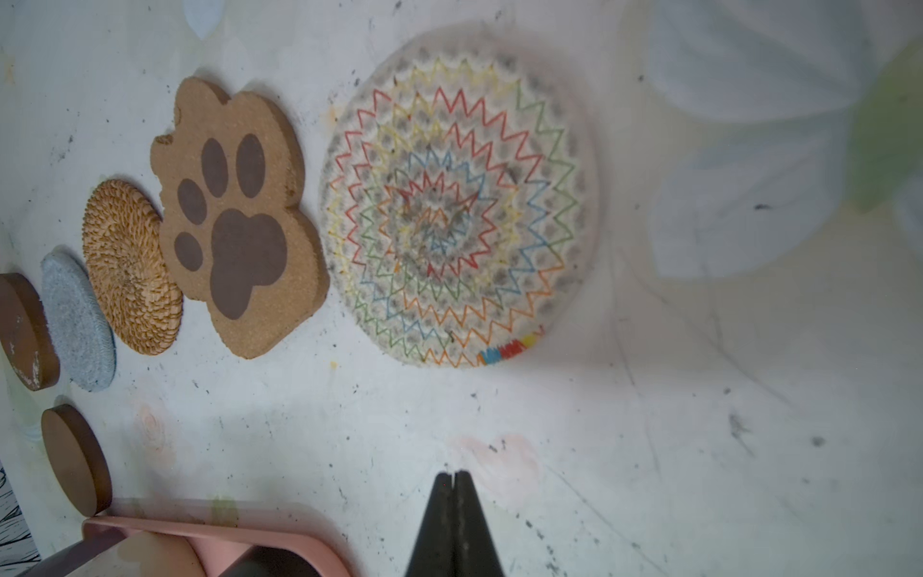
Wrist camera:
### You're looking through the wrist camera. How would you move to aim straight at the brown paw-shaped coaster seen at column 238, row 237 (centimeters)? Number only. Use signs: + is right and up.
(-10.1, +4.5)

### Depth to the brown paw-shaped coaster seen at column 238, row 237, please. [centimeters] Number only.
15.7

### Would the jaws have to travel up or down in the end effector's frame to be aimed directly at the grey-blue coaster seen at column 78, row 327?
down

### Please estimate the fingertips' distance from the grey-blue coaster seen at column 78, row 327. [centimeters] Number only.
34.1

